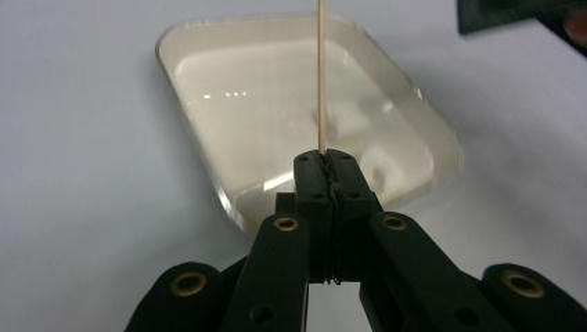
sensor-to-surface at <118, 180> distance: 13.5 cm
closer to viewer the surface at <537, 293> vs the surface at <360, 58>: the surface at <537, 293>
the surface at <446, 111> depth value: 23.1 cm
lens-to-surface at <292, 151> distance: 16.8 cm
